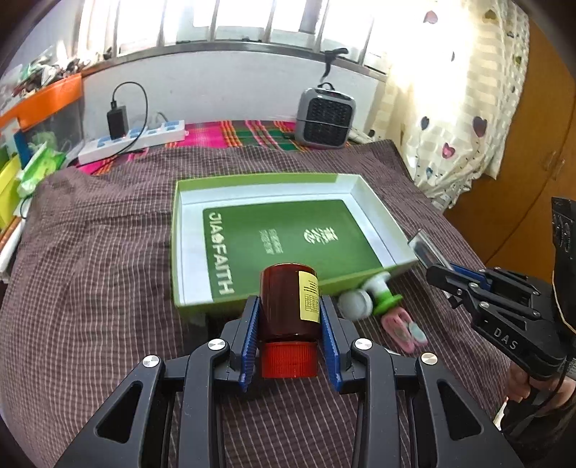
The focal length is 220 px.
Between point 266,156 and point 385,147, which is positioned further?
point 385,147

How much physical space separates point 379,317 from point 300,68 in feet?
1.949

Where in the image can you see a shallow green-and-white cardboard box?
(180, 252)

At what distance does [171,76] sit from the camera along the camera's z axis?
1.256ft

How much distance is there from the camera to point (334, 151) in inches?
15.74

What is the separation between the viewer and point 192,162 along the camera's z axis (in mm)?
301

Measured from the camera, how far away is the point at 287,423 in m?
0.123

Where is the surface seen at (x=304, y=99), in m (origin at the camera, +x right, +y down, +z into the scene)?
(0.033, -0.282, 0.364)

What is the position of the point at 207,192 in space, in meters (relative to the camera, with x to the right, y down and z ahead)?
(-0.091, -0.060, 0.237)

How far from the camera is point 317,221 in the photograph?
0.262 metres

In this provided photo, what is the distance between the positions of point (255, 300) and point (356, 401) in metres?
0.125

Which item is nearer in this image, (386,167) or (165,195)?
(165,195)

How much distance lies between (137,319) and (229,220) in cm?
14.1

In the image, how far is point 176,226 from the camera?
0.608ft

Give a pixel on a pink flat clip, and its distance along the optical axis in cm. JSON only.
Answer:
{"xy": [401, 329], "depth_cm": 17.2}

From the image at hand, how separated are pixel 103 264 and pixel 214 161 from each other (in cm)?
21.5

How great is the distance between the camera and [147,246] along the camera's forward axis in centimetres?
19.8

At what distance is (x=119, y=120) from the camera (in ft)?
0.973

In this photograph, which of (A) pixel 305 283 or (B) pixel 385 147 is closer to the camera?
(A) pixel 305 283

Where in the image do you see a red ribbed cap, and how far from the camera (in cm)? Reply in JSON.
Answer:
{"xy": [289, 360], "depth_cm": 8.8}
